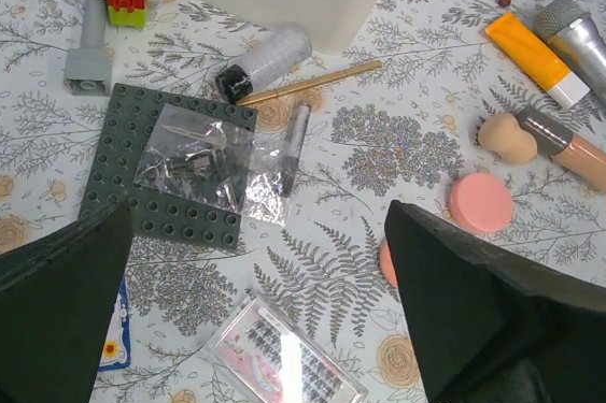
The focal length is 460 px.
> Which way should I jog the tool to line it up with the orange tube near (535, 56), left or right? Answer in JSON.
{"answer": "right"}
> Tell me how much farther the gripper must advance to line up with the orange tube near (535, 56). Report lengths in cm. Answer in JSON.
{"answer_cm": 30.2}
